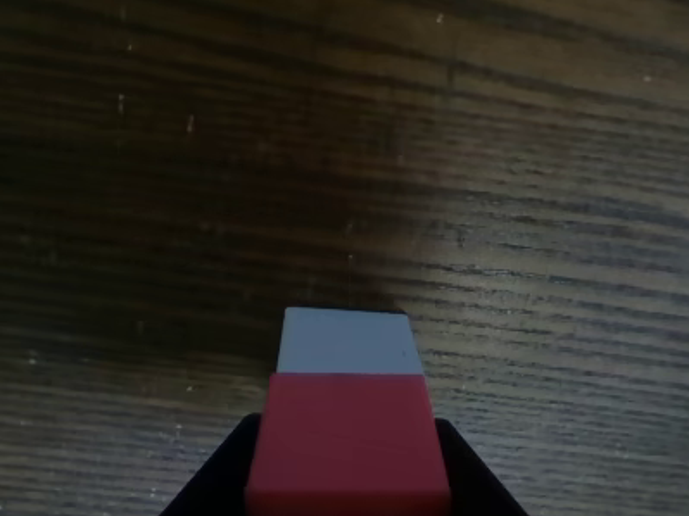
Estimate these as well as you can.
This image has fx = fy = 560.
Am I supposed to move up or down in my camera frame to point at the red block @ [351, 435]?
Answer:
up
